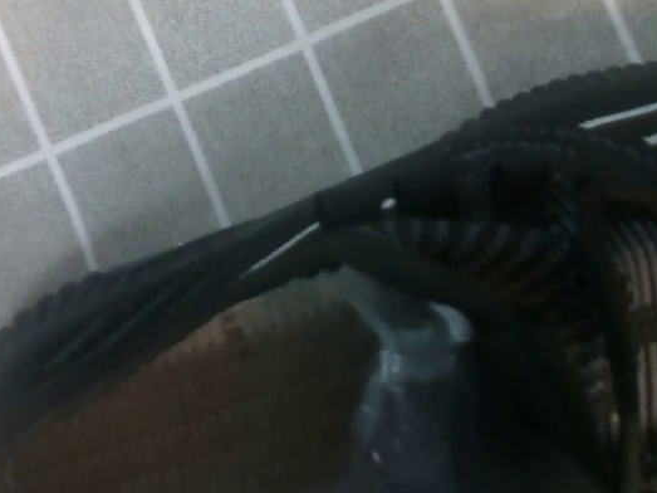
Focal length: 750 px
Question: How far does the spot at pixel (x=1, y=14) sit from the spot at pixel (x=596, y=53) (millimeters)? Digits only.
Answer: 163

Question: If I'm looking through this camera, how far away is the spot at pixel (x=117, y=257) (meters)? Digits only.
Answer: 0.211

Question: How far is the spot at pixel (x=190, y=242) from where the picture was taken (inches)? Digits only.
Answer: 8.3

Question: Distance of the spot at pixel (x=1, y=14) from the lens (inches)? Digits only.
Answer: 8.3

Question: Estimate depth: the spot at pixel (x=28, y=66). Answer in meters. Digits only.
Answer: 0.211

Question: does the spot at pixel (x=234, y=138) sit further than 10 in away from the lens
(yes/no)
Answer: no

